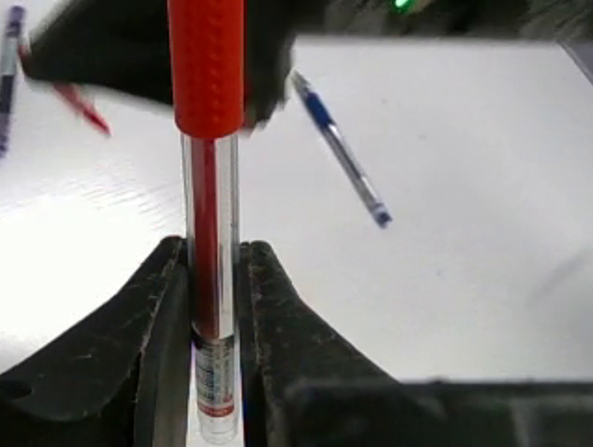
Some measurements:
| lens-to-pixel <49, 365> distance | 8 cm |
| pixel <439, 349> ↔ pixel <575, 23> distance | 34 cm |
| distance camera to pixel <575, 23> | 20 cm |
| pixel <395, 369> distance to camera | 49 cm |
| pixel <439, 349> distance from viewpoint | 52 cm |
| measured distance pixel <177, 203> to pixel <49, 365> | 38 cm |
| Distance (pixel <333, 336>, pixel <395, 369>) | 41 cm |
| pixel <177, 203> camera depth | 46 cm |
